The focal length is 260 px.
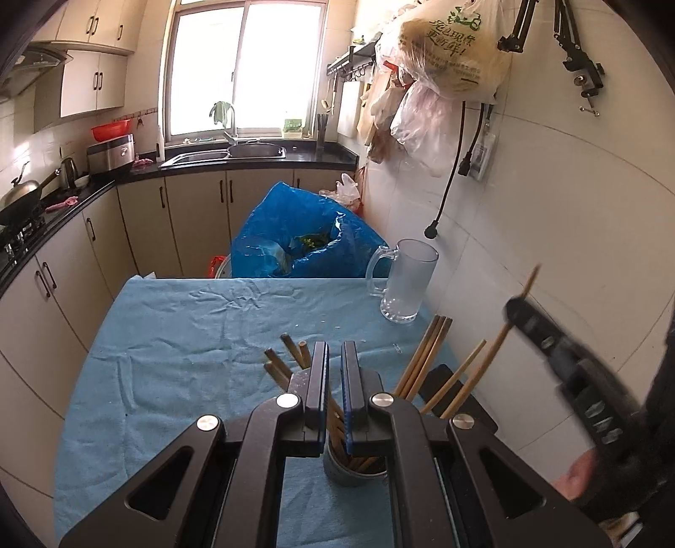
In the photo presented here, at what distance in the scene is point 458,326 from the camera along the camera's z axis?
603mm

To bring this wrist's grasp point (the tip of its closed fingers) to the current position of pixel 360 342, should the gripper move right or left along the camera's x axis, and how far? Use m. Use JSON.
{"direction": "right", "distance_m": 0.045}

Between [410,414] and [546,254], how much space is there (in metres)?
0.45

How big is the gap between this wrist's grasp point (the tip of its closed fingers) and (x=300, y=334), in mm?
333

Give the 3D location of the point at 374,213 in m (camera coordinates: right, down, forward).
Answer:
(0.178, -0.312, 1.132)

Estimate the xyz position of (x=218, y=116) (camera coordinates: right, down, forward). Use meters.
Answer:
(-0.740, -1.051, 1.270)

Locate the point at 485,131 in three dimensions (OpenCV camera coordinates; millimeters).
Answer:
(335, -337, 435)

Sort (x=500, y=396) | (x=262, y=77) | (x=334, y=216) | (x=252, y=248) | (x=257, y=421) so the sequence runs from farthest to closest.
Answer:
(x=262, y=77), (x=334, y=216), (x=252, y=248), (x=500, y=396), (x=257, y=421)

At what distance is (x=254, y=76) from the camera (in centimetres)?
135.9

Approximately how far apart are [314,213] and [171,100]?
1.73 m

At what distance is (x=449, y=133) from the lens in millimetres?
523

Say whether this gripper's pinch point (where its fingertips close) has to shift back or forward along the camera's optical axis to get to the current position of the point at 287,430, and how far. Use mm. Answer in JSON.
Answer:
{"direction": "back", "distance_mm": 58}

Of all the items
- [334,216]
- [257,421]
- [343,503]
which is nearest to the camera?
[257,421]

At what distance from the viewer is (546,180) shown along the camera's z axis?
316mm

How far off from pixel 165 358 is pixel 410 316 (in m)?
0.47

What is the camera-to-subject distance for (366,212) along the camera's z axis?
1234 millimetres

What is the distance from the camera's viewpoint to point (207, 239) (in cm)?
141.6

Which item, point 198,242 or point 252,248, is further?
point 198,242

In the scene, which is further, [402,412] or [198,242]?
[198,242]

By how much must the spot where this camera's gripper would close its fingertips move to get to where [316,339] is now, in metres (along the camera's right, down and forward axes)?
(-0.033, 0.066, 0.319)

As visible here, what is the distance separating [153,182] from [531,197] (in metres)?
1.63

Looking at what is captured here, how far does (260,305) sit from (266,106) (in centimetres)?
172.7

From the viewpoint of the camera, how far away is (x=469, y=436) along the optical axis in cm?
6.0

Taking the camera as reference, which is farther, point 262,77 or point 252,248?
point 262,77

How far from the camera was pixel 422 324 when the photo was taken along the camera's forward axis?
511 millimetres

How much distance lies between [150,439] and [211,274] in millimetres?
726

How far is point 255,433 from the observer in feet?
0.21
